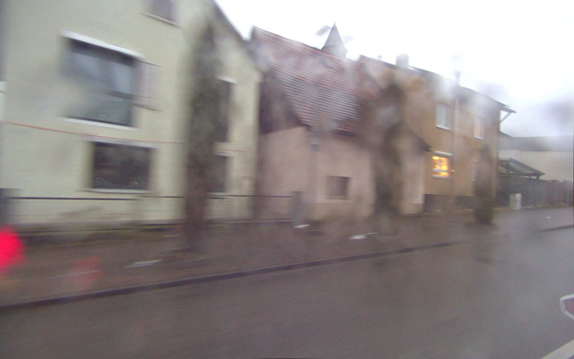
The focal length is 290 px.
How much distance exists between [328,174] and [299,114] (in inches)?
97.7

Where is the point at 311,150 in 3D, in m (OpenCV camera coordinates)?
(0.77, -1.02, 10.02)

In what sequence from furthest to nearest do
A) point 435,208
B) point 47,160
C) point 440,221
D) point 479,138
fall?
point 479,138
point 435,208
point 440,221
point 47,160

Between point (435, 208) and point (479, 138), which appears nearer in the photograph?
point (435, 208)

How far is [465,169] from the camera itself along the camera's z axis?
55.7 ft

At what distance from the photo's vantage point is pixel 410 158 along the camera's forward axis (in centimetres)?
1409

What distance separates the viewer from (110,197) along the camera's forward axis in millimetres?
8752

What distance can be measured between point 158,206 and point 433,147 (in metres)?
13.1

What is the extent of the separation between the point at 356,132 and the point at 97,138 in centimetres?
905

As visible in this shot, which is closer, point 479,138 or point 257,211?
point 257,211

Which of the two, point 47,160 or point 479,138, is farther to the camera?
point 479,138

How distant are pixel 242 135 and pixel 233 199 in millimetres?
2374

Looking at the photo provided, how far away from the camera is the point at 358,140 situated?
1215cm

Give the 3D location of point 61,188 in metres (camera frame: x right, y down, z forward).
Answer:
(-6.23, 0.19, 8.06)

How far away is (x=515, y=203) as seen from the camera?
18265 millimetres

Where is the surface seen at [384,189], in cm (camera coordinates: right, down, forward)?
(245, 20, 753)

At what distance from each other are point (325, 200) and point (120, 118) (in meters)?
7.36

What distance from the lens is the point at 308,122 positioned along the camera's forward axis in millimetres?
10041

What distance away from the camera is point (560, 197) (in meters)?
23.7

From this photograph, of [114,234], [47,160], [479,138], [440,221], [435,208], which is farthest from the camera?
[479,138]

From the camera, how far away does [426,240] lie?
7649 millimetres

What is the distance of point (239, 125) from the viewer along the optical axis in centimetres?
1127

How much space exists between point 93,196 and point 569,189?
3368cm
